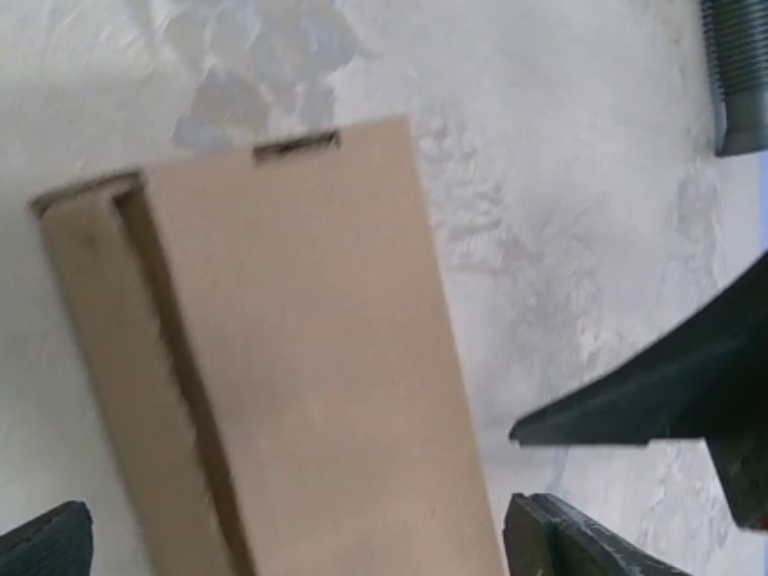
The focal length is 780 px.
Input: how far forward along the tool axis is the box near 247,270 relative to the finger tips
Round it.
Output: 5 cm.
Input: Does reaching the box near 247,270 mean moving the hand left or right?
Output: Left.
